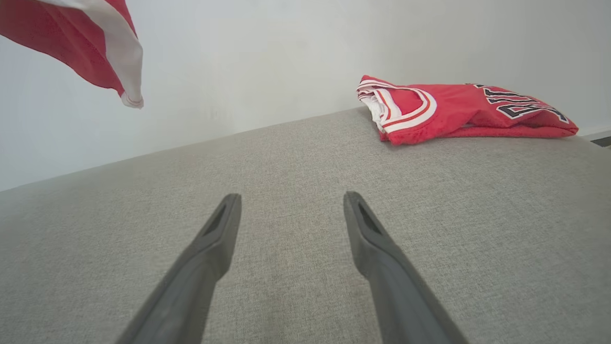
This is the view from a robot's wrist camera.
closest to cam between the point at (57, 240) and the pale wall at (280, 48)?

point at (57, 240)

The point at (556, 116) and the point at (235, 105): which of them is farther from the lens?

point at (235, 105)

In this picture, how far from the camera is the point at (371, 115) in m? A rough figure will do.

0.39

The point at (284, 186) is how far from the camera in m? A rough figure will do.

0.25

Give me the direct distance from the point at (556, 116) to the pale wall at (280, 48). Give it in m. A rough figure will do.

0.45

